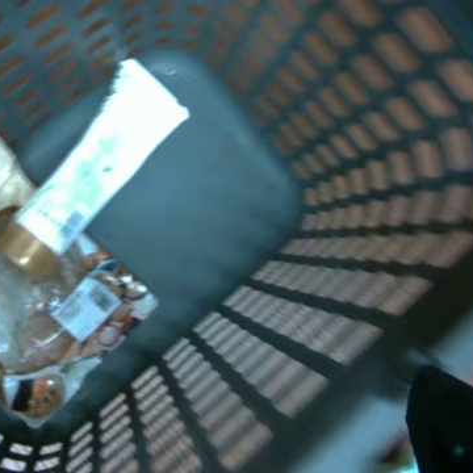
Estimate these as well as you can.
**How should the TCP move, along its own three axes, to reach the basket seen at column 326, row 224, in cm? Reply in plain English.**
It's 12.9 centimeters right, 8.0 centimeters down and 26.7 centimeters forward.

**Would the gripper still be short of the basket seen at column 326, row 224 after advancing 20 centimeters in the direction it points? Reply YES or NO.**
YES

